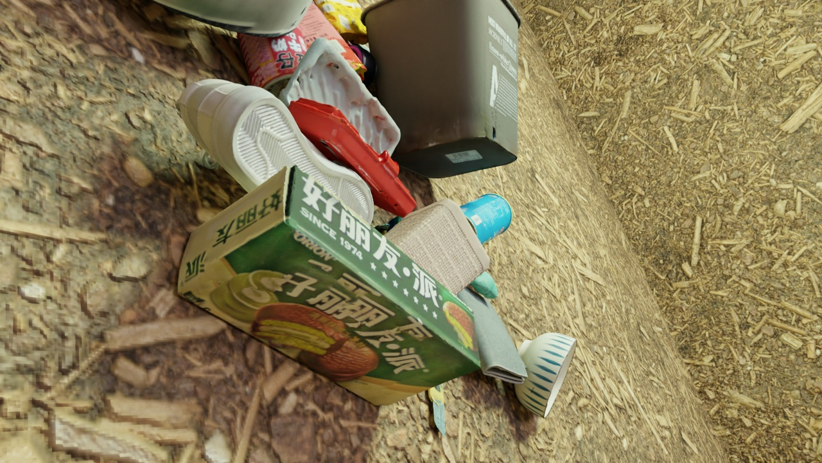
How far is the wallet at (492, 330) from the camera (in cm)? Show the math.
Edges: (466, 287), (514, 383)
Physical size ~ 14.1 cm
Size in the image = sqrt((514 - 466)**2 + (383 - 287)**2) = 107 px
Focal length ~ 590 px
Distance = focal length * physical size / size in the image = 590 * 14.1 / 107 = 77.7 cm
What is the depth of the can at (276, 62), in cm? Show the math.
Edges: (239, 47), (307, 47)
Physical size ~ 7.0 cm
Size in the image = 307 - 239 = 68 px
Distance = focal length * physical size / size in the image = 590 * 7.0 / 68 = 60.7 cm
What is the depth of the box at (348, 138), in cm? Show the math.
Edges: (301, 59), (410, 212)
Physical size ~ 19.9 cm
Size in the image = sqrt((410 - 301)**2 + (212 - 59)**2) = 188 px
Distance = focal length * physical size / size in the image = 590 * 19.9 / 188 = 62.5 cm
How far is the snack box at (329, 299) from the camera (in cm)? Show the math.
Edges: (214, 219), (477, 368)
Physical size ~ 24.6 cm
Size in the image = sqrt((477 - 214)**2 + (368 - 219)**2) = 302 px
Distance = focal length * physical size / size in the image = 590 * 24.6 / 302 = 48.1 cm
